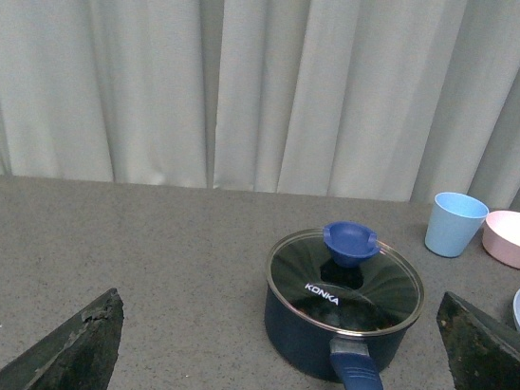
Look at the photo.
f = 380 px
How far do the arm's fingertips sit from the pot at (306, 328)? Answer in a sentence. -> The gap is 275 millimeters.
